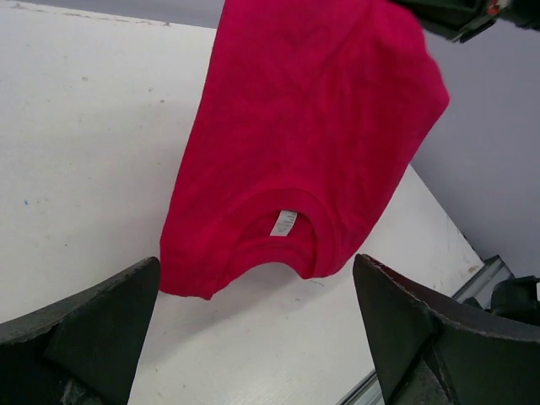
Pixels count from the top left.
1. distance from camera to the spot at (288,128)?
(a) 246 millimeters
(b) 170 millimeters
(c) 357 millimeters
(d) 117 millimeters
a
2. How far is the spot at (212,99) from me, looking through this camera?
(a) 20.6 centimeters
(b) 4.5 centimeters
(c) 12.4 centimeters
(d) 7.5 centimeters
a
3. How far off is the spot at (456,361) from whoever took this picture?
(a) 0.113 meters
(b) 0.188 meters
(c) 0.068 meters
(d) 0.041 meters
c
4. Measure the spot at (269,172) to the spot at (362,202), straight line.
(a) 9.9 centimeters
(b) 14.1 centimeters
a
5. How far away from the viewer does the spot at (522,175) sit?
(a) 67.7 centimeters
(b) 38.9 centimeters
a
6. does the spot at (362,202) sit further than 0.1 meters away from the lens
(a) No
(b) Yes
b
